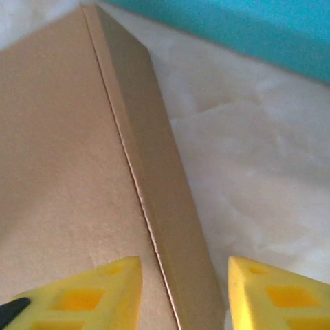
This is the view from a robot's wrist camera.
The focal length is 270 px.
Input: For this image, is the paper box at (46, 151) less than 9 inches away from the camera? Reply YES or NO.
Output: YES
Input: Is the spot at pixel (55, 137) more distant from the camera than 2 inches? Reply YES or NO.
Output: YES
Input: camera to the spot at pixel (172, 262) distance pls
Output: approximately 4 inches
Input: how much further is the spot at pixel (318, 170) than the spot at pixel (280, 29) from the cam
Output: approximately 1 inch
